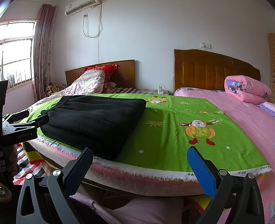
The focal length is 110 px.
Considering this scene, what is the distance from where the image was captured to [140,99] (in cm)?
43.5

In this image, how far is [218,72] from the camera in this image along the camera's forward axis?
1.303 m

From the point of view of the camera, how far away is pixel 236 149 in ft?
0.685

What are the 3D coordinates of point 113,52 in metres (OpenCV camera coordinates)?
(-0.399, -0.992, 1.694)

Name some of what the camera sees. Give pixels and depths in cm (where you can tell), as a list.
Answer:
- pink bed [260,127]
- rolled pink quilt [247,88]
- sheet [176,135]: 29.5 cm

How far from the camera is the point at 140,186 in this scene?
0.629 feet

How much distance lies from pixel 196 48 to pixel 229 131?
1.632m

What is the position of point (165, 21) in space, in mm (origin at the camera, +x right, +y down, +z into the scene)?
(420, -1405, 1341)

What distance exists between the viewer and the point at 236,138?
0.820 ft

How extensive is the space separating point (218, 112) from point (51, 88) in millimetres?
2438

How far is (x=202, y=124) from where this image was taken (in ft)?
1.129

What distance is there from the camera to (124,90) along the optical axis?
1.672 m

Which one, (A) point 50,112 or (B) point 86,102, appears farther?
(B) point 86,102

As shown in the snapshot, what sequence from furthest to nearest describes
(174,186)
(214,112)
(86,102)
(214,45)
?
1. (214,45)
2. (214,112)
3. (86,102)
4. (174,186)

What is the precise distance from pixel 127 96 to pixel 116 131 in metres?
0.456

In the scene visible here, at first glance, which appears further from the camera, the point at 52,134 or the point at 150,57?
the point at 150,57

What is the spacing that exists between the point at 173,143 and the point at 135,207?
0.203 meters

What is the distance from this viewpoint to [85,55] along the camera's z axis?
179.6 centimetres
